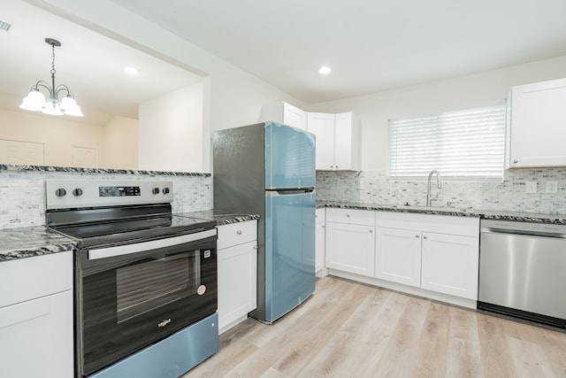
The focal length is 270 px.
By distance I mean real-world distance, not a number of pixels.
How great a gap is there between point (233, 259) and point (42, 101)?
8.17 feet

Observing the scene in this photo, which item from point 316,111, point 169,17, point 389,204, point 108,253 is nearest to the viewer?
point 108,253

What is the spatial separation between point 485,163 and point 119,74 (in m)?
4.28

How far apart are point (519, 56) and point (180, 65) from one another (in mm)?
3115

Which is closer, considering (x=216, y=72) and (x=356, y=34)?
(x=356, y=34)

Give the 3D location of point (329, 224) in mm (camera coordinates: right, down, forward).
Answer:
(563, 429, 3242)

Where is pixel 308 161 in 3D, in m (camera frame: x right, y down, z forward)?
(0.24, -0.26, 2.55)

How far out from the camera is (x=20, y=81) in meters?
3.54

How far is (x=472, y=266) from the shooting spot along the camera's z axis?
7.99ft

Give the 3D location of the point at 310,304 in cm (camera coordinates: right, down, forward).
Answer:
(27, 111, 257)

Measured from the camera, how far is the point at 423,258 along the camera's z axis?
2.66 metres

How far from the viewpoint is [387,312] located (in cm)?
242

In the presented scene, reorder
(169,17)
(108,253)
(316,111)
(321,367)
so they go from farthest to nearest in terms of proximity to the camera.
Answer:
1. (316,111)
2. (169,17)
3. (321,367)
4. (108,253)

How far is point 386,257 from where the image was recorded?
113 inches

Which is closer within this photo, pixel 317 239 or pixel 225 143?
pixel 225 143

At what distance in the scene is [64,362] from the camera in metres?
1.14

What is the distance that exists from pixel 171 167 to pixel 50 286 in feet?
9.18

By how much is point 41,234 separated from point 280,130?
1609mm

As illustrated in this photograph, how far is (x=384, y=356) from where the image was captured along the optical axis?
1.80 metres

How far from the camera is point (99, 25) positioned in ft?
5.78

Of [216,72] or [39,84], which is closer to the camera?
[216,72]

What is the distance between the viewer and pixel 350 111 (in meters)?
3.77

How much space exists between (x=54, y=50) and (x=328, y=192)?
347 centimetres
